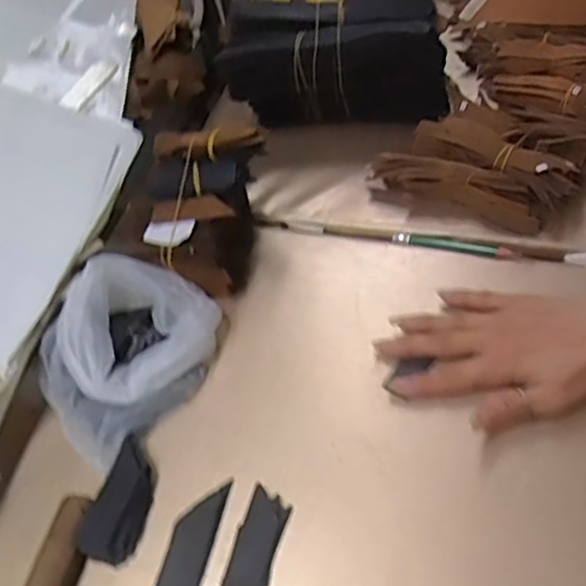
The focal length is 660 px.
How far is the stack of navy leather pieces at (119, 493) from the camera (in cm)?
43.8
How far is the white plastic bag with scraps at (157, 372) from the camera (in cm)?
48.5
